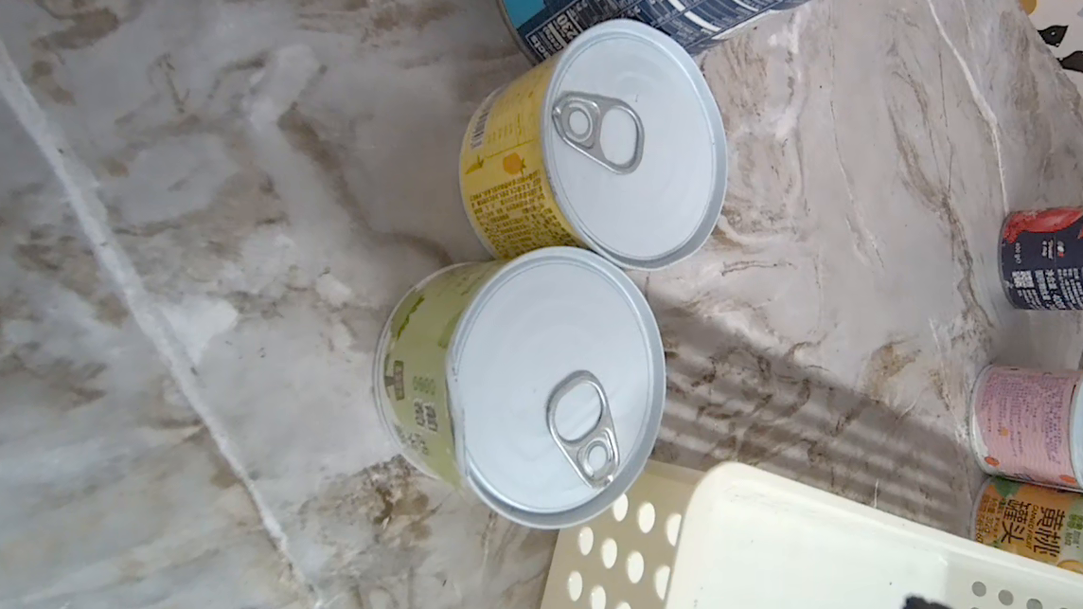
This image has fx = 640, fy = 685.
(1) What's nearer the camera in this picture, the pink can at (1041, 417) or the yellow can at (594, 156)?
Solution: the yellow can
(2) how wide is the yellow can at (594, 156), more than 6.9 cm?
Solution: yes
